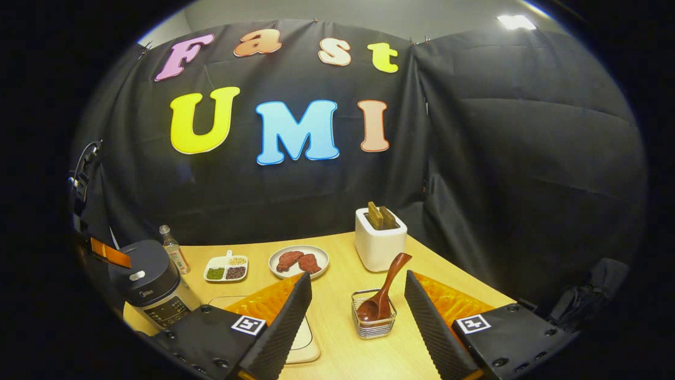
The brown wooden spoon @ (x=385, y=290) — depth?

roughly 0.320 m

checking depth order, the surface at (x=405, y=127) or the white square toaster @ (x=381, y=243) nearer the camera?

the white square toaster @ (x=381, y=243)

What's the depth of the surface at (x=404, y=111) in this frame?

roughly 0.971 m

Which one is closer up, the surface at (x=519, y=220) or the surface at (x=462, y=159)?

the surface at (x=519, y=220)

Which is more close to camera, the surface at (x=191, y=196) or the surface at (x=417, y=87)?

the surface at (x=191, y=196)

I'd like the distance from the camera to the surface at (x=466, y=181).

roughly 0.841 m

